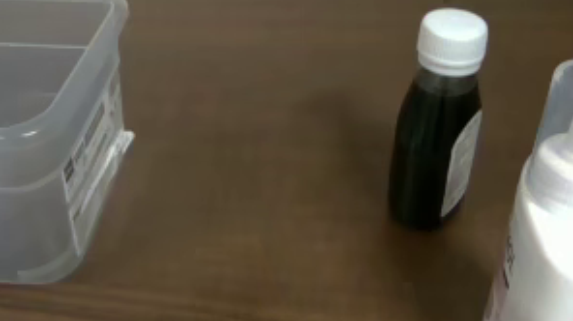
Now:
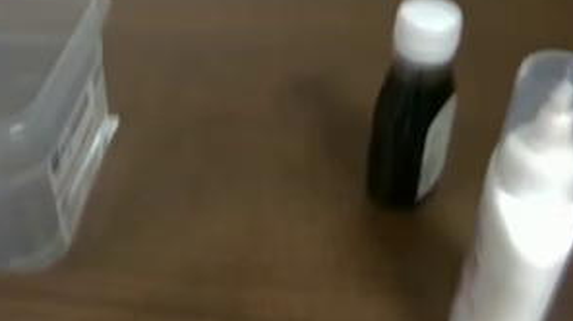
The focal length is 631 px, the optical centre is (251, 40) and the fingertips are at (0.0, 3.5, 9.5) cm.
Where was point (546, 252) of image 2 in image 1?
out of view
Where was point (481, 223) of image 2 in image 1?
[512, 238]
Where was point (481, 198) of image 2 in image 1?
[512, 211]
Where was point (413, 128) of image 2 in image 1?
[436, 145]
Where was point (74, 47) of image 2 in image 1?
[90, 55]
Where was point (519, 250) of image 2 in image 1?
[554, 265]
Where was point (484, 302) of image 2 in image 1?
out of view
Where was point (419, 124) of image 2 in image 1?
[442, 140]
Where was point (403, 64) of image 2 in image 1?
[427, 77]
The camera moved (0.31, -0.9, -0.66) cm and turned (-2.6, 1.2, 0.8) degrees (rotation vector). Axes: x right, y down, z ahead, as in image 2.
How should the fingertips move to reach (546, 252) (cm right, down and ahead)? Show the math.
Same point in image 1: out of view, so can't triangulate
Estimated depth ≈ 20.0 cm
Right of the camera ≈ 9.5 cm
Down from the camera ≈ 6.8 cm
Offset = (right, down, depth) − fingertips = (9.5, 6.8, 20.0) − (0.0, 3.5, 9.5) = (9.5, 3.3, 10.5) cm
Between the fingers? no
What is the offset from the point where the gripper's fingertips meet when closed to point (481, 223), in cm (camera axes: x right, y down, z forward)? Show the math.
Same point in image 1: (512, 238)
Lens distortion: small
Corrected for the turn = (512, 238) rotated by (2.6, -1.2, -0.8) degrees = (496, 202)
Disparity in y = 202 − 223 = -21 px
Pixels from centre = 202 − 40 = 162 px
Depth = (focal length × move down − pixels from centre × move ahead) ÷ disparity = (631 × (-0.9) − 162 × (-0.66)) ÷ (-21) = (-567.9 − (-106.92)) ÷ (-21) = -460.98 ÷ (-21) = 22.0 cm
Right of the camera = (x − centre x) × depth ÷ focal length = (481 − 251) × 22.0 ÷ 631 = 8.0 cm
Down from the camera = (y − centre y) × depth ÷ focal length = (223 − 40) × 22.0 ÷ 631 = 6.4 cm
Offset = (right, down, depth) − fingertips = (8.0, 6.4, 22.0) − (0.0, 3.5, 9.5) = (8.0, 2.9, 12.5) cm
Between the fingers? no
